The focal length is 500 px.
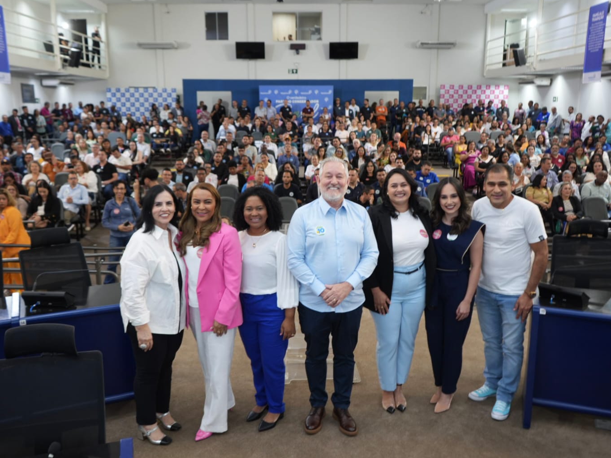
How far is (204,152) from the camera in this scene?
1122 centimetres

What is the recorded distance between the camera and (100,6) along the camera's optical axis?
55.3 ft

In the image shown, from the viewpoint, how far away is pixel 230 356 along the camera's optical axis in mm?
3028

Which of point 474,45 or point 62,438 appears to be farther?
point 474,45

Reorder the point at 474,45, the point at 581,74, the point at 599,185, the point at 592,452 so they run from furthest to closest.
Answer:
the point at 474,45 → the point at 581,74 → the point at 599,185 → the point at 592,452

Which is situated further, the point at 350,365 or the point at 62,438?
the point at 350,365

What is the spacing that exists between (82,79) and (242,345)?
53.9 feet

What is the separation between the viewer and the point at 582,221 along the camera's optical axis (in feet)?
13.0

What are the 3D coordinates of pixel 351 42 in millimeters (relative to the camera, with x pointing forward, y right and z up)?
(17510, 1620, 6514)

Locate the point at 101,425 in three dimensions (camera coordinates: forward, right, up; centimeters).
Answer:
(214, -87, -83)

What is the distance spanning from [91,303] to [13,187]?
15.4 ft

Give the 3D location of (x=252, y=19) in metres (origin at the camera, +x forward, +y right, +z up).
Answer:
(17.52, -1.85, 7.29)

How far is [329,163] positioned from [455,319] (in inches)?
50.0

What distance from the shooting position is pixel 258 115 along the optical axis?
51.5 ft

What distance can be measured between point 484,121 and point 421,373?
12.7m

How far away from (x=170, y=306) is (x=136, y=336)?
0.25 m

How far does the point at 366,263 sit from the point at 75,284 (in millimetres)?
2419

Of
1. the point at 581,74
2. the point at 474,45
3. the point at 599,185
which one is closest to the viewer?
the point at 599,185

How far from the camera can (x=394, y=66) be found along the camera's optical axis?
1791 centimetres

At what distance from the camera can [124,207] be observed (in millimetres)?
5935

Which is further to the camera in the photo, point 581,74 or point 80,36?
point 80,36

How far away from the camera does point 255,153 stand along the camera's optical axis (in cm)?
1089

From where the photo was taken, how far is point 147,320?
275 centimetres
